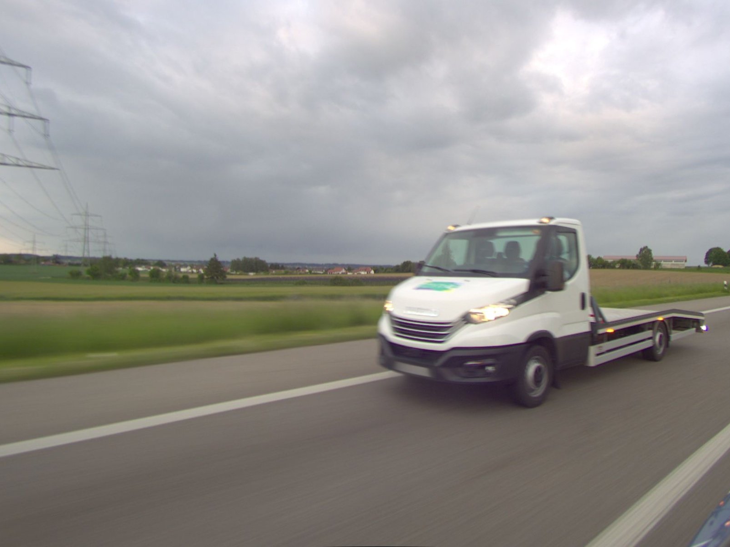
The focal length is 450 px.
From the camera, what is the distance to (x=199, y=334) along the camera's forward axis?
10.1 m

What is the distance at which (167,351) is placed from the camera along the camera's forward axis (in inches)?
323

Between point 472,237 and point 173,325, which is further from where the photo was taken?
point 173,325

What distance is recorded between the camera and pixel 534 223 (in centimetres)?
590

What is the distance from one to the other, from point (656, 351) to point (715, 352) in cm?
175

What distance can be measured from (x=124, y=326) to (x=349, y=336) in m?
4.56

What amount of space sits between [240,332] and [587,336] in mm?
7679

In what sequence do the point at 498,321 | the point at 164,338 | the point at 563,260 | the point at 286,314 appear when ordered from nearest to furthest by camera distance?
the point at 498,321, the point at 563,260, the point at 164,338, the point at 286,314

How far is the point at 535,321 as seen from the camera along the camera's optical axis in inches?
195

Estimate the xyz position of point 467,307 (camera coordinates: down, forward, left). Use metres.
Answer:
(0.38, 5.20, -1.20)

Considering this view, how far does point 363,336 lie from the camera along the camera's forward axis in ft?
33.9

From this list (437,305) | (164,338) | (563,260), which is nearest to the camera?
(437,305)

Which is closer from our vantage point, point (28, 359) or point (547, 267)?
point (547, 267)

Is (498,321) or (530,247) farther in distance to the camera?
(530,247)

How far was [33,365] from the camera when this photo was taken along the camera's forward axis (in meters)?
7.09

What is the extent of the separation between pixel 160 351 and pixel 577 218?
7112 millimetres

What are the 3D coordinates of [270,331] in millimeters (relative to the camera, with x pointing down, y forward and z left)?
(1336, 10948, 2247)

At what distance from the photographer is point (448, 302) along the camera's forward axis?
544cm

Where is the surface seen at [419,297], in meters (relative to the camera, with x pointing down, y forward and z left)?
(0.31, 5.96, -0.73)

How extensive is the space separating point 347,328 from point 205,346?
12.6 ft

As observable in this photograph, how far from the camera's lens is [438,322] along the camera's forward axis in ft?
18.4

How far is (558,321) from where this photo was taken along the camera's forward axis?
17.1ft

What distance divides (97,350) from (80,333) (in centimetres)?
48
